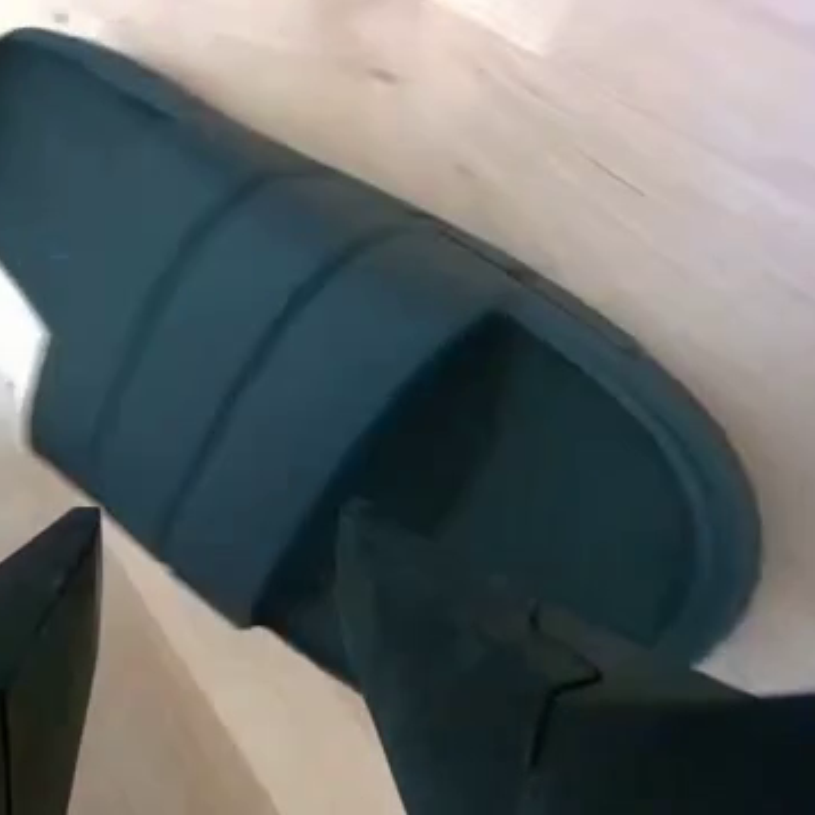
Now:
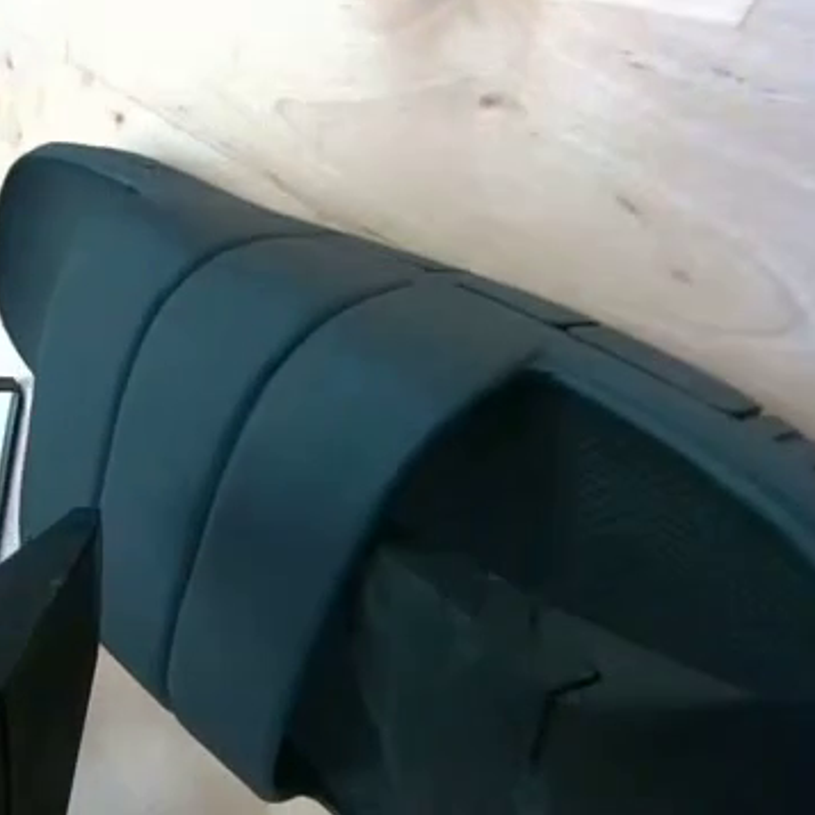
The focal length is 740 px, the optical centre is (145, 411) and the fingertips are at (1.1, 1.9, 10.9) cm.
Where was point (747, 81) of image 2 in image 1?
[547, 102]
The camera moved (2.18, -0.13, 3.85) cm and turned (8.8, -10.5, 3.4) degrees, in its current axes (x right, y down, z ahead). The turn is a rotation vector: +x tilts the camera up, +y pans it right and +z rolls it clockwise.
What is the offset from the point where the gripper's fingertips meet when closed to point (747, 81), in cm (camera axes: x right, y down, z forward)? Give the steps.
Match in image 1: (547, 102)
Lens distortion: small
Corrected for the turn = (547, 102) rotated by (-8.8, 10.5, -3.4) degrees = (696, 171)
Shift in y = 171 - 81 = 90 px
Pixels from centre = 171 - 411 = -240 px
Depth = (focal length * move down - pixels from centre * move ahead) / shift = (740 * (-0.13) - (-240) * 3.85) / 90 = (-96.2 - (-924)) / 90 = 827.8 / 90 = 9.2 cm
Right of the camera ~ 7.6 cm
Down from the camera ~ -4.2 cm
From the fingertips = (right, down, depth) - fingertips = (7.6, -4.2, 9.2) - (1.1, 1.9, 10.9) = (6.5, -6.1, -1.7) cm
Between the fingers? no
